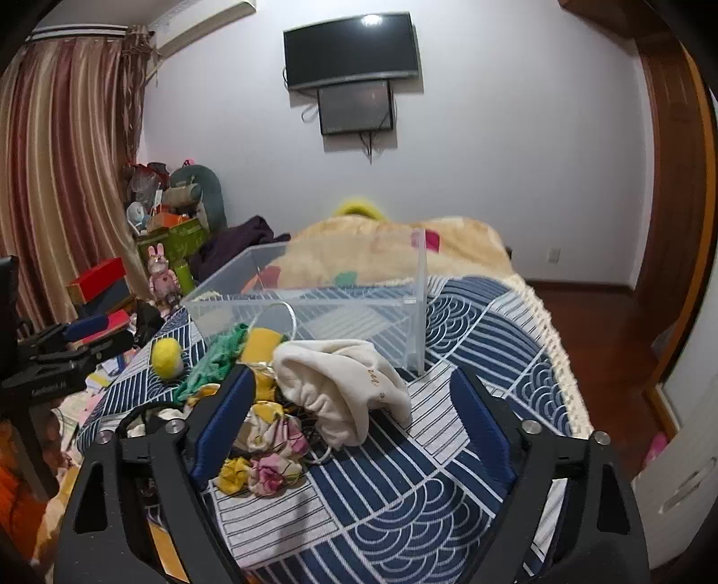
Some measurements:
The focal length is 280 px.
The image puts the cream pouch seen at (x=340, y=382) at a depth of 151 mm.
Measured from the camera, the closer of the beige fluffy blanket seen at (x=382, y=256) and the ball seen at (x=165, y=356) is the ball.
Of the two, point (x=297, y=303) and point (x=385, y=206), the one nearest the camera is point (x=297, y=303).
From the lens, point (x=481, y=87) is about 1053 mm away.
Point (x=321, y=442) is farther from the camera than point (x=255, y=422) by 31 mm.
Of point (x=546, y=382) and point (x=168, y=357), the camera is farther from point (x=168, y=357).
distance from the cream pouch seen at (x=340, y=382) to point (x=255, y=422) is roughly 60 mm
